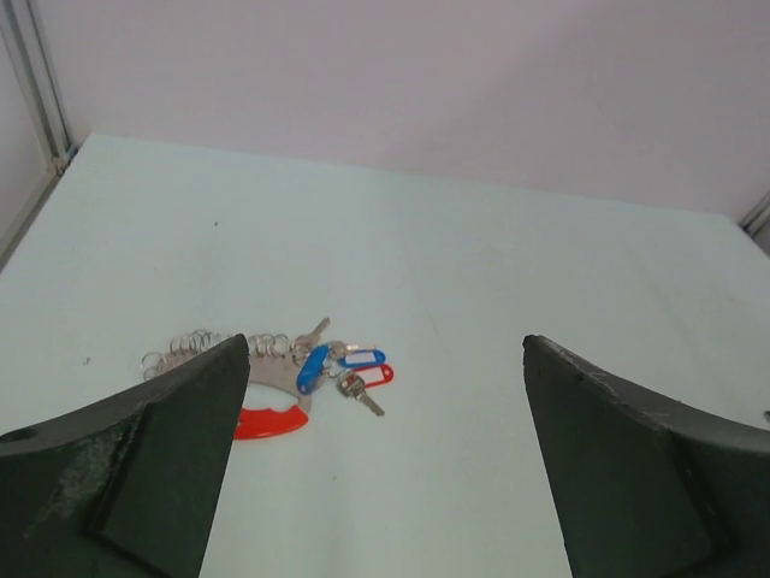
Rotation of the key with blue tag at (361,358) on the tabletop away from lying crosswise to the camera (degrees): 14
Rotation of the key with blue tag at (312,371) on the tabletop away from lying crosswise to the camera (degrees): 73
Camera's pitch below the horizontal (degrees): 44
